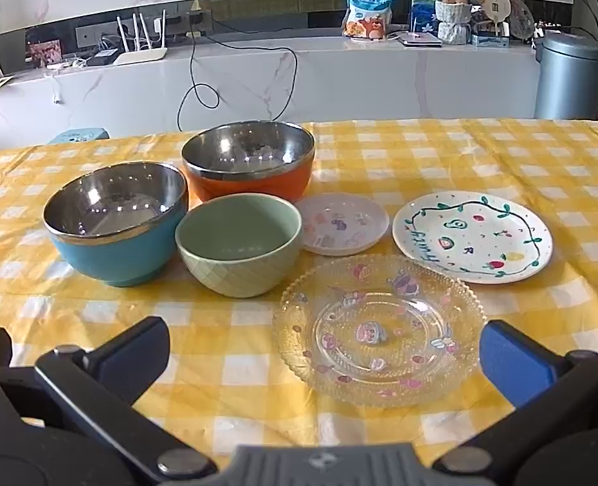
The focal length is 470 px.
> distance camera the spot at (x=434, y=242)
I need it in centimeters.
The depth is 40.4 centimetres.
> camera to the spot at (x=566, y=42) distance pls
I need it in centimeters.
It's about 132.5 centimetres away.
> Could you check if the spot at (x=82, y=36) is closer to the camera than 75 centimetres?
no
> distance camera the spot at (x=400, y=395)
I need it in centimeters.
I'd estimate 27.8 centimetres.
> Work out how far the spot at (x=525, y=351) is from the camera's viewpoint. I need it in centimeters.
About 10.2 centimetres.
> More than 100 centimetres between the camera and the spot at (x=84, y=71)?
yes
